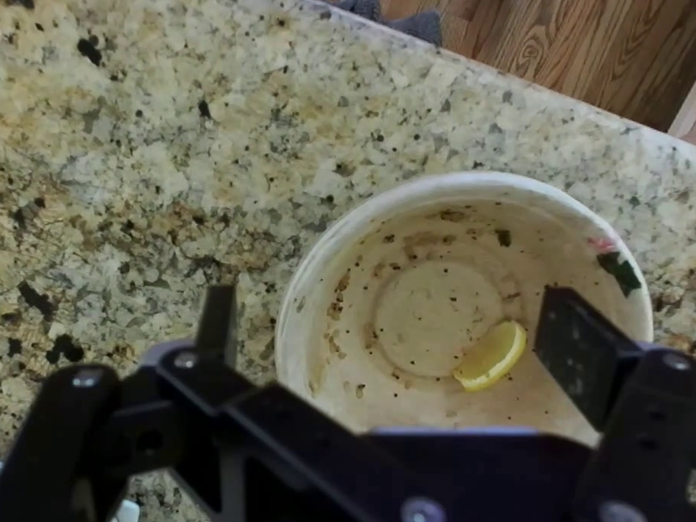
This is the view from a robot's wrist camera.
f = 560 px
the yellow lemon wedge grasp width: 1in.
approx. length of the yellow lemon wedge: 2in.
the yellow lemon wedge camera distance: 14in.
